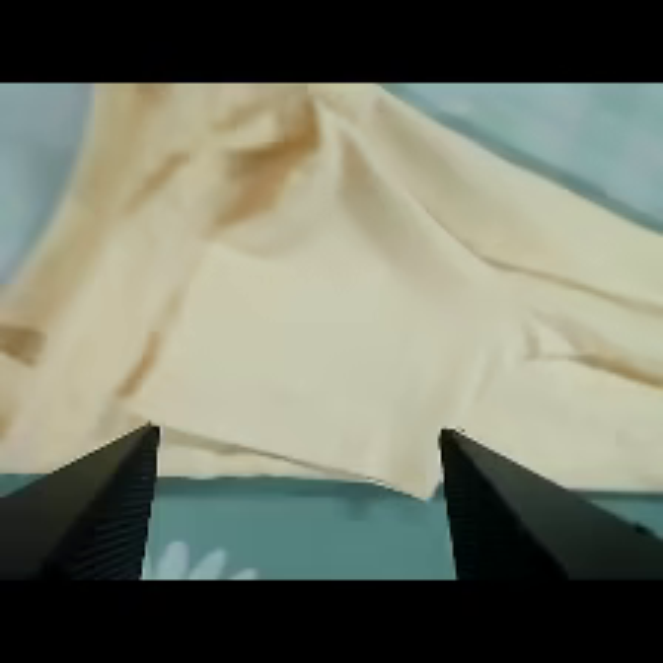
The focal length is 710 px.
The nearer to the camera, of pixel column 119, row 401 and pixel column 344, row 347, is pixel column 119, row 401.
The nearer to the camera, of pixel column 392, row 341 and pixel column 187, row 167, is pixel column 187, row 167.
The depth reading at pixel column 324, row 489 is 35.3 centimetres.
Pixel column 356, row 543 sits 36.8 centimetres from the camera.
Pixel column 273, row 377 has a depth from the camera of 33.0 centimetres.
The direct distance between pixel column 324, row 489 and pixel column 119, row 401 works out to 11.5 centimetres.
